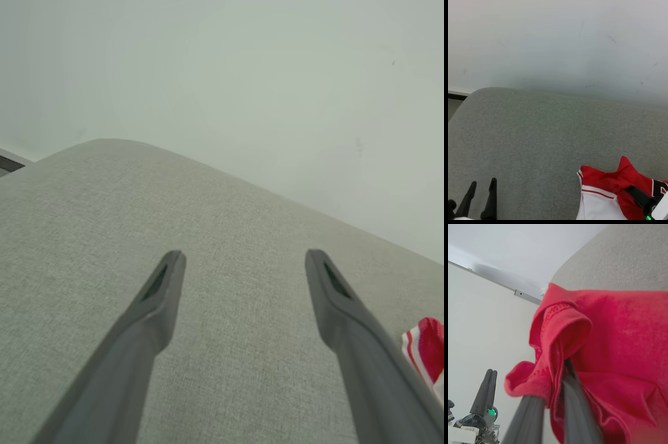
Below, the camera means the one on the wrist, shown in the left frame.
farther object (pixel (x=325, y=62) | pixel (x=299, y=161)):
pixel (x=299, y=161)
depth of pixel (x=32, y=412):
14.7 cm
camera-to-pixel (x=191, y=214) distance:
32.3 cm
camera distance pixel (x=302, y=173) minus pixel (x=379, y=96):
11.0 cm
